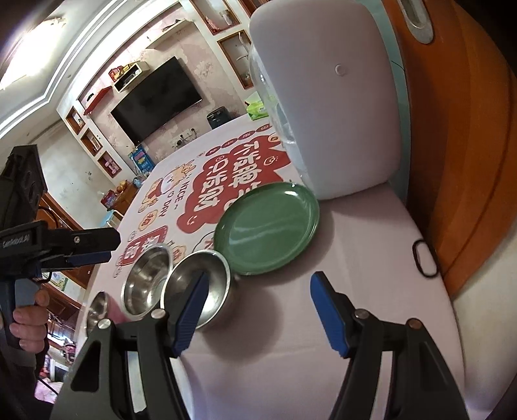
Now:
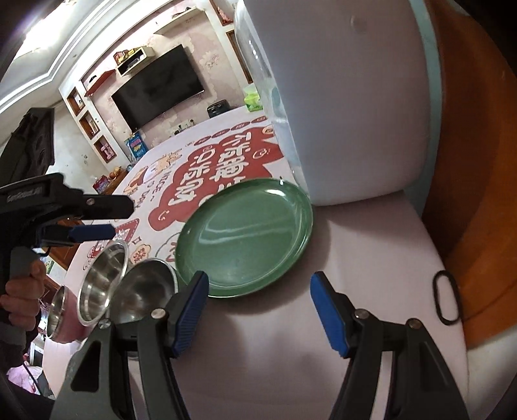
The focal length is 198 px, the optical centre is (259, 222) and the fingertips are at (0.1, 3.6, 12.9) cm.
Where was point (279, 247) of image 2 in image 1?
[294, 235]
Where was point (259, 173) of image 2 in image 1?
[272, 178]
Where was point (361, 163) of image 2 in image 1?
[351, 166]
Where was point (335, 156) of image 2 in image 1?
[331, 163]
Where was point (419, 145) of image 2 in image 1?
[395, 146]
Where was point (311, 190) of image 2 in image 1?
[316, 189]
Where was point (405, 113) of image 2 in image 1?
[381, 125]
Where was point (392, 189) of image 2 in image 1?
[379, 181]
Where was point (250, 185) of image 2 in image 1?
[266, 189]
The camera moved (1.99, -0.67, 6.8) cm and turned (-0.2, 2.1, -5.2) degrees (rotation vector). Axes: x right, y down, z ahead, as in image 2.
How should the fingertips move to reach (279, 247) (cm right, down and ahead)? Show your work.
In image 1: (294, 235)
Lens distortion: too large to triangulate
Depth ≈ 20.3 cm
Right of the camera = (x - centre x) × depth / focal length = (279 - 259) × 20.3 / 198 = 2.1 cm
Down from the camera = (y - centre y) × depth / focal length = (247 - 222) × 20.3 / 198 = 2.6 cm
From the fingertips = (right, down, depth) - fingertips = (2.1, 2.6, 20.3) - (0.1, 3.6, 12.9) = (2.0, -1.0, 7.4) cm
Between the fingers? no
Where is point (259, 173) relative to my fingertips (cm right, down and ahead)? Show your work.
In image 1: (272, 178)
Lens distortion: small
With the camera's turn undone = (272, 178) rotated by (0.2, -2.1, 5.2) degrees = (269, 178)
Shift in x = 269 - 259 = 10 px
Pixels from centre = 269 - 259 = 10 px
Depth = (focal length × move right - pixels from centre × move ahead) / shift = (198 × 1.99 - 10 × 6.8) / 10 = (394.02 - 68) / 10 = 326.02 / 10 = 32.6 cm
Right of the camera = (x - centre x) × depth / focal length = (259 - 259) × 32.6 / 198 = 0.0 cm
Down from the camera = (y - centre y) × depth / focal length = (173 - 222) × 32.6 / 198 = -8.1 cm
From the fingertips = (right, down, depth) - fingertips = (0.0, -8.1, 32.6) - (0.1, 3.6, 12.9) = (-0.1, -11.7, 19.7) cm
Between the fingers? no
